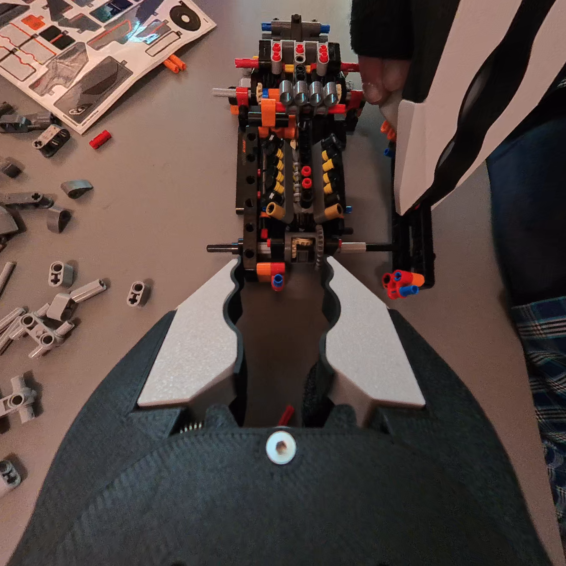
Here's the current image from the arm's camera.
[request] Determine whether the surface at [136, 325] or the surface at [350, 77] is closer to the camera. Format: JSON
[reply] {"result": "surface at [136, 325]"}
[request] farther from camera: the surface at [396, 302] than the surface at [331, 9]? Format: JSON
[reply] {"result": false}
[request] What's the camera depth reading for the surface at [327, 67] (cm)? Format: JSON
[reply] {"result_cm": 16.1}
